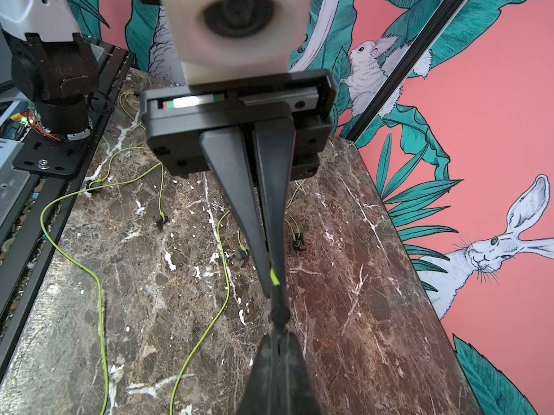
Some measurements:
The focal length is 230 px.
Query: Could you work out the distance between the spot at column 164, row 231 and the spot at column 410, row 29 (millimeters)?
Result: approx. 785 millimeters
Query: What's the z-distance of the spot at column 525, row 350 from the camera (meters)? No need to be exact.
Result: approx. 0.42 meters
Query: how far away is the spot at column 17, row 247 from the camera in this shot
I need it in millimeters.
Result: approx. 285 millimeters
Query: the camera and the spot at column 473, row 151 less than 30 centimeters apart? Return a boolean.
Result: false
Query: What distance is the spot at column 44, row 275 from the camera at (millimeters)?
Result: approx. 285 millimeters
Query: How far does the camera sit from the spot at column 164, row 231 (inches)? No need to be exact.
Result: approx. 15 inches
